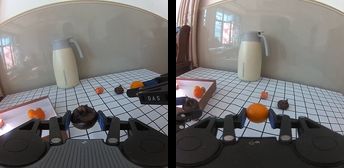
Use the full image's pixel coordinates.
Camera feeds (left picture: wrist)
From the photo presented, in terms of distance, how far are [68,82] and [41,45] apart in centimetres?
31.4

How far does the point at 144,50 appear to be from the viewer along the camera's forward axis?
2.258ft

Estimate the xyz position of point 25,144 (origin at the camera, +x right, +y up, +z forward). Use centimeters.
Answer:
(-4.0, -4.0, 4.7)

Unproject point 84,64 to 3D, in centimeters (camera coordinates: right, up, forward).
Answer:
(0.2, 13.1, 64.1)

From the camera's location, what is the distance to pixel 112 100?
361 mm

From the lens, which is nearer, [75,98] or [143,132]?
[143,132]

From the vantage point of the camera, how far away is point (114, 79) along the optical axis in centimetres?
56.1

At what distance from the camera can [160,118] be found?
0.213 m

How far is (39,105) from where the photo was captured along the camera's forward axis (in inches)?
14.06

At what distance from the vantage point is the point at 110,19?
0.568 meters

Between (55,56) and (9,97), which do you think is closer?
(55,56)

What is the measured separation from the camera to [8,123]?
26.6cm

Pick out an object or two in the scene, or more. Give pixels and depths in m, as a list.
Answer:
- box [20, 108]: 0.318 m
- dark mangosteen [83, 119]: 0.132 m

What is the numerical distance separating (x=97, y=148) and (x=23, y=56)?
27.16 inches

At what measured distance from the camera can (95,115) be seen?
0.445ft

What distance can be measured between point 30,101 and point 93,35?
543 mm

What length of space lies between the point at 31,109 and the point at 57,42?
343 mm

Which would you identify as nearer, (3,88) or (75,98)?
(75,98)
